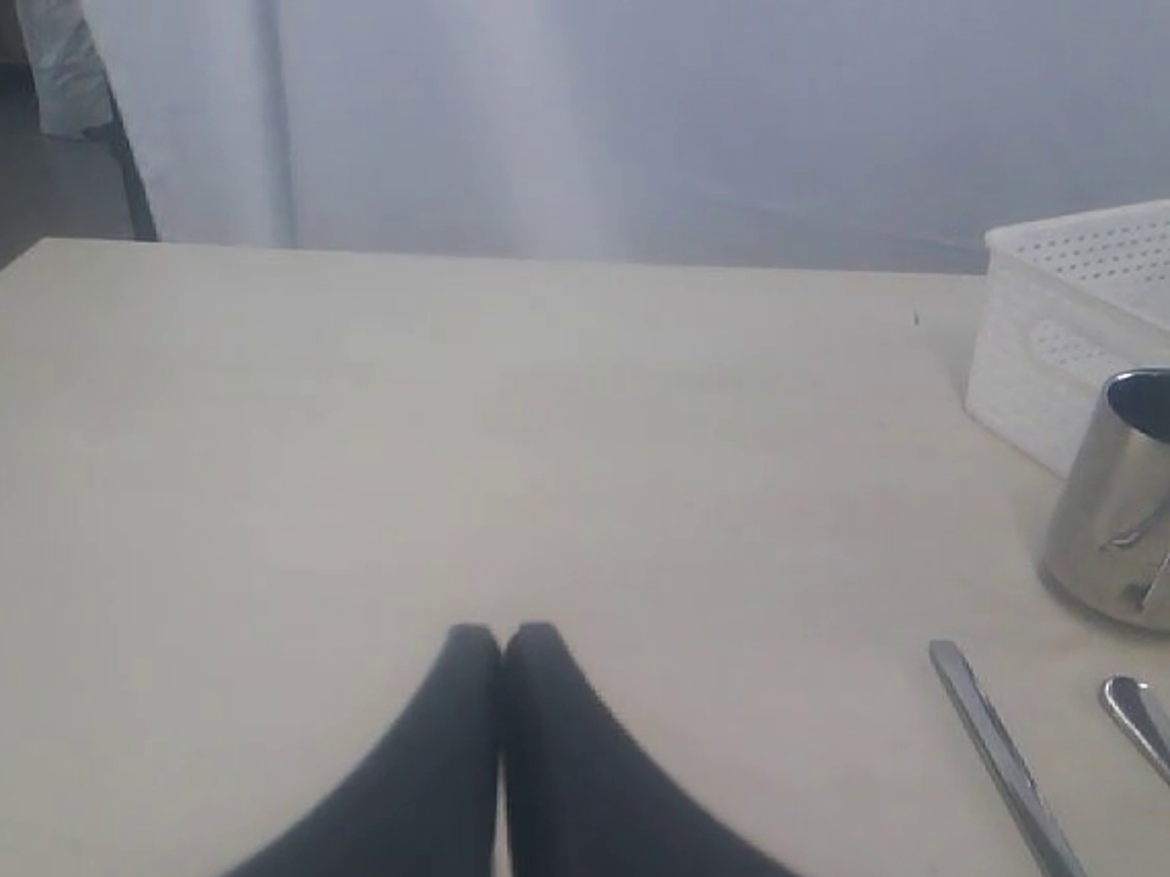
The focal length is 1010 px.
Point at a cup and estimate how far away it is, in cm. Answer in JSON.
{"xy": [1113, 504], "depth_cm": 36.0}
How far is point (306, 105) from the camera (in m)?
0.888
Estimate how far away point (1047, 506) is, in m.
0.447
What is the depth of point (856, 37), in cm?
84.5
